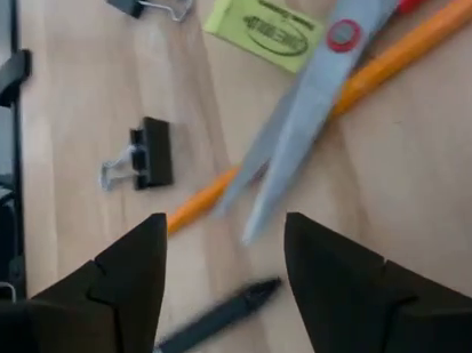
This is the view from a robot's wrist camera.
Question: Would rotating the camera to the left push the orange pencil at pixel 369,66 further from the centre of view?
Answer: yes

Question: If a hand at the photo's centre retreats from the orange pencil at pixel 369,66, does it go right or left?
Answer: left

